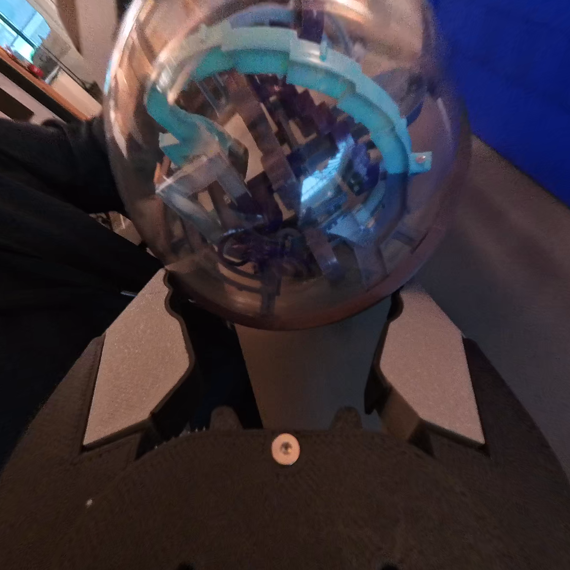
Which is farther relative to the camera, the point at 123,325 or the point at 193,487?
the point at 123,325

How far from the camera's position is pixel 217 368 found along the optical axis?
322 millimetres

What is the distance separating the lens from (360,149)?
0.075m

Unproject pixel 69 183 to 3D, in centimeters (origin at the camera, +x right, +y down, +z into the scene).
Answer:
(-29.1, -13.7, 32.3)

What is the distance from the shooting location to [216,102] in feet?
0.241

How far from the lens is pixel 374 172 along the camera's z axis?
0.256 feet

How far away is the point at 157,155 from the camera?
83 mm

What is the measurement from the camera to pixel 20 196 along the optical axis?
0.252m

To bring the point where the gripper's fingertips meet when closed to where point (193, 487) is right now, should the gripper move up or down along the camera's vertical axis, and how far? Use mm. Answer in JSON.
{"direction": "down", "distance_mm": 52}

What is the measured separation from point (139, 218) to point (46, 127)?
0.372 metres

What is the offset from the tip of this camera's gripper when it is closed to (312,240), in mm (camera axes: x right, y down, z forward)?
(10, -2, -67)

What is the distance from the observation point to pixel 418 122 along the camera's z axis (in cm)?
7.5

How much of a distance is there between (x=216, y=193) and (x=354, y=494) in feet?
0.288

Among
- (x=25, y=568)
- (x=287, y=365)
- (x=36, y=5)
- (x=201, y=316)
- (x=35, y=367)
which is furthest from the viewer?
(x=36, y=5)

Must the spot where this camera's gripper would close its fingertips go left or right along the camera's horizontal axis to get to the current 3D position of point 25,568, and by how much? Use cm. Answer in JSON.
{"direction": "left", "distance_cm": 4.1}

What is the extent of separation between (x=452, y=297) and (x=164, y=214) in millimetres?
157

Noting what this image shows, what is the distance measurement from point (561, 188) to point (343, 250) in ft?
0.462

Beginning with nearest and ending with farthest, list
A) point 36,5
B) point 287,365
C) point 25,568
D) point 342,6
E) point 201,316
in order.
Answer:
point 25,568
point 342,6
point 287,365
point 201,316
point 36,5

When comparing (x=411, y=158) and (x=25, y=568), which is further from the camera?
(x=411, y=158)

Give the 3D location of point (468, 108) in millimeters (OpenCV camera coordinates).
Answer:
(124, -119, 162)

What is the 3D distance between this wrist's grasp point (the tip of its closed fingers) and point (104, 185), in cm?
35.3

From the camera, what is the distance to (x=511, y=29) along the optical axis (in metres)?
0.107

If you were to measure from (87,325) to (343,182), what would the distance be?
301mm

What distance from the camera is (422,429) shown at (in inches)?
2.29

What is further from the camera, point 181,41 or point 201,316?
point 201,316

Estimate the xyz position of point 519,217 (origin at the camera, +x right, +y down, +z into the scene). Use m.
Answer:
(0.138, -0.040, 0.141)

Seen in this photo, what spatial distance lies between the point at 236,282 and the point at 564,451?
15.5 cm
